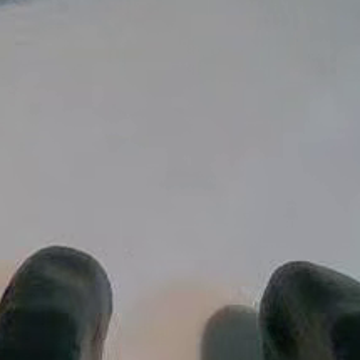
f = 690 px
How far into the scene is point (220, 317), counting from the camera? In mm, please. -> ~120 millimetres
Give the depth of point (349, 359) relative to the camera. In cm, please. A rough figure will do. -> ~7 centimetres
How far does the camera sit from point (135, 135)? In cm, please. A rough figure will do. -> ~16 centimetres
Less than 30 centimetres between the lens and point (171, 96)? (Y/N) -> Y
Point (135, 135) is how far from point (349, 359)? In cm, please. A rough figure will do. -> ~10 centimetres
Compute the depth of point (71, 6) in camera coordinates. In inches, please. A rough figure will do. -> ~8 inches
